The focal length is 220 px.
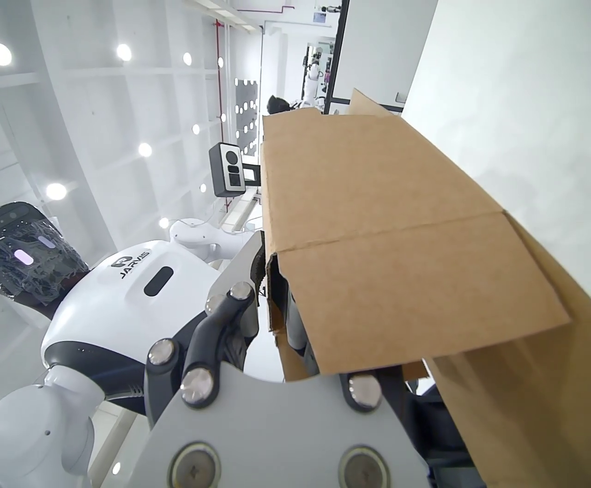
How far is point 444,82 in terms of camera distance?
1.343ft

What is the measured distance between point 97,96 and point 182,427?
5426 millimetres

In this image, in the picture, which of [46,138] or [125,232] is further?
[125,232]

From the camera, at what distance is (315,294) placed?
6.7cm

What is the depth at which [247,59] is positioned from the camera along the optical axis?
20.396 feet

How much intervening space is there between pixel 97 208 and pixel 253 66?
5.702 meters

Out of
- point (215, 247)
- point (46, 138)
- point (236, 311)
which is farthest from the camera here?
point (46, 138)

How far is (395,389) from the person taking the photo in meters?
0.061

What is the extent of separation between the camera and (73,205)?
3.444 m

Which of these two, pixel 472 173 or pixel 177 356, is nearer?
pixel 177 356

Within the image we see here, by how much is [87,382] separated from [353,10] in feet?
3.808

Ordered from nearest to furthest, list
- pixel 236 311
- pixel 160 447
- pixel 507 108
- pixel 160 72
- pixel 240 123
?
pixel 160 447 → pixel 236 311 → pixel 507 108 → pixel 160 72 → pixel 240 123

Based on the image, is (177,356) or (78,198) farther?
(78,198)

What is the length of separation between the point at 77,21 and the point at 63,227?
329.4 centimetres

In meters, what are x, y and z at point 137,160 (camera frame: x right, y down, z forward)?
(-3.079, -1.616, 4.491)

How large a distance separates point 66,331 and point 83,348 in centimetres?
4.3

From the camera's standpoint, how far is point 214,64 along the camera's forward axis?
6.141 metres

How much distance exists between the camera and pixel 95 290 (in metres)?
0.352

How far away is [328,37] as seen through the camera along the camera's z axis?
5.374 m

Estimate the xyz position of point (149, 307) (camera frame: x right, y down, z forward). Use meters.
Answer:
(-0.220, 0.110, 0.354)

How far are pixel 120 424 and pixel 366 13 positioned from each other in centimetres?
607.1

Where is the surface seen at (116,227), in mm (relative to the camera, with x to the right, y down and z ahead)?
(-3160, -211, 4047)

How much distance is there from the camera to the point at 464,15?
0.351m
